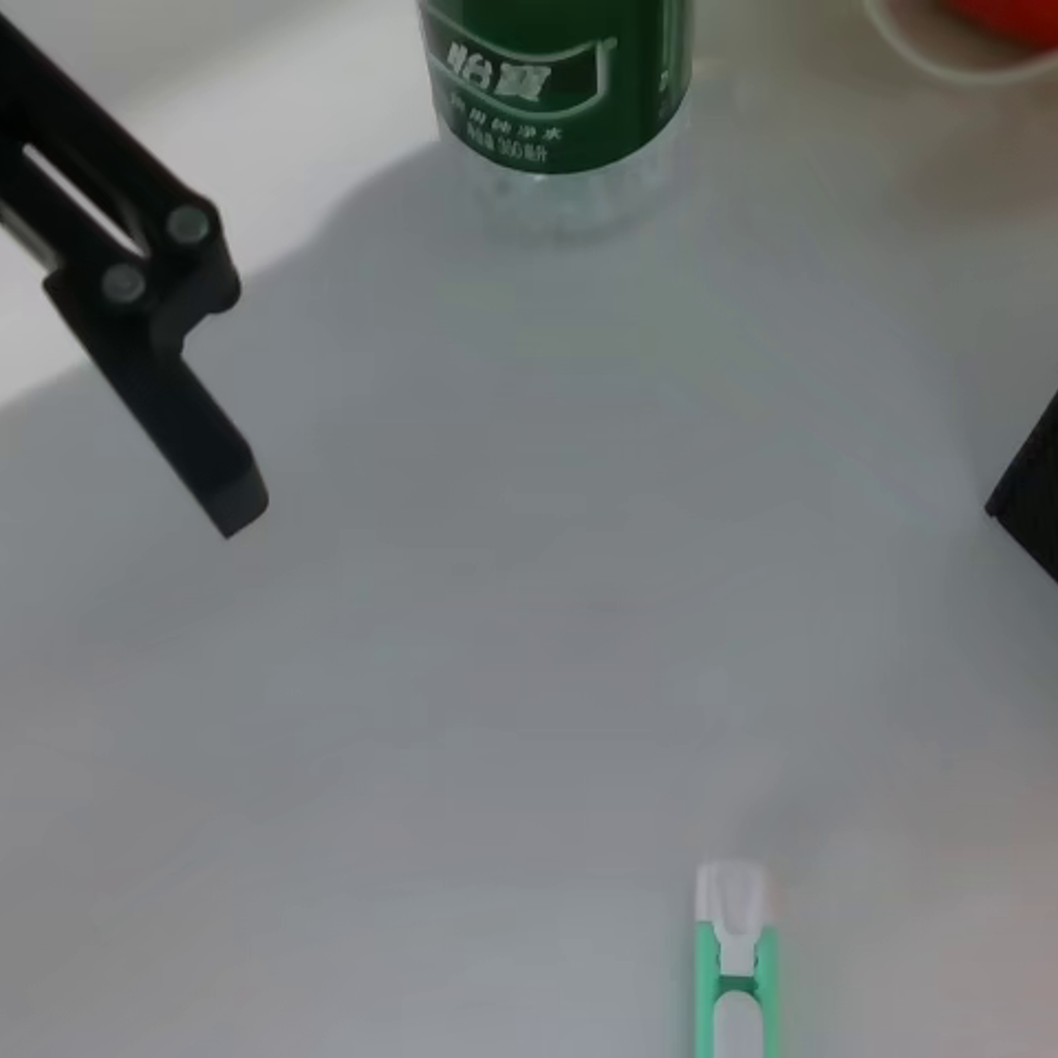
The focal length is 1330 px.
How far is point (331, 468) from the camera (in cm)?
30.6
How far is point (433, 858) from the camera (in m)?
0.272
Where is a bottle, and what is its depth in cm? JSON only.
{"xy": [556, 93], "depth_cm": 27.0}
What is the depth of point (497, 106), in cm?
27.7
